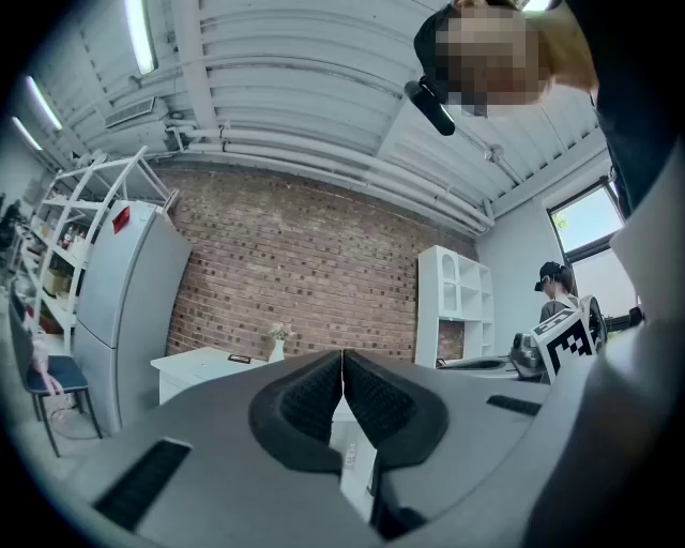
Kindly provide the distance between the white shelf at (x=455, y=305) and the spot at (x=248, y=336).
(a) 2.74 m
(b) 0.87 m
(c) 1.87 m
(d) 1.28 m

c

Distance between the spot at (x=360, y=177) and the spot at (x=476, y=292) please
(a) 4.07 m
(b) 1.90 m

b

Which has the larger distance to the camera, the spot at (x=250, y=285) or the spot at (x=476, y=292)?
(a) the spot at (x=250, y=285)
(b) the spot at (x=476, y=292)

b

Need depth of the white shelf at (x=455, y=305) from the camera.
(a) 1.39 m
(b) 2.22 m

a

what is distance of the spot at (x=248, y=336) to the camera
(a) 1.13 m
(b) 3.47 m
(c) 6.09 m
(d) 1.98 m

a

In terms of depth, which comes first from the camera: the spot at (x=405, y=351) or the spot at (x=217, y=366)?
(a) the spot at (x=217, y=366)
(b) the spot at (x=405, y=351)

a

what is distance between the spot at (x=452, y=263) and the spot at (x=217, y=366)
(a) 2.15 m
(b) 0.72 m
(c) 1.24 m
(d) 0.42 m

a

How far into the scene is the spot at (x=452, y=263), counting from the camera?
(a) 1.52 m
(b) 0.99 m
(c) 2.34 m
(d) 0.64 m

a

